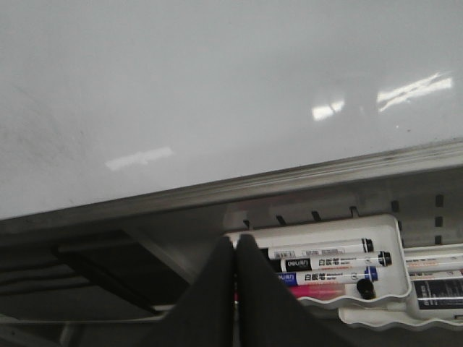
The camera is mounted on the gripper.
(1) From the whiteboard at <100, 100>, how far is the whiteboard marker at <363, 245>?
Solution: 30.0 cm
